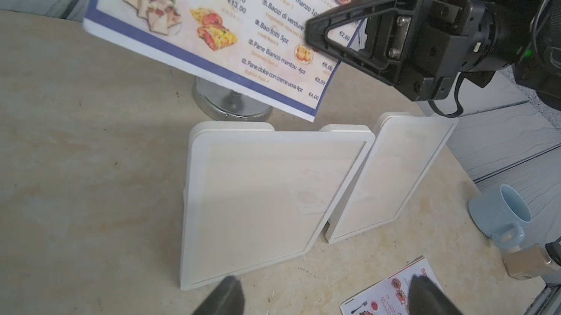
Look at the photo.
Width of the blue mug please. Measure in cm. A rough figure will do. Approx. 12 centimeters
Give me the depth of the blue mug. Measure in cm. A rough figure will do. Approx. 55 centimeters
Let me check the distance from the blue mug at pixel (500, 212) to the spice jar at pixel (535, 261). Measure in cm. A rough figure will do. Approx. 10 centimeters
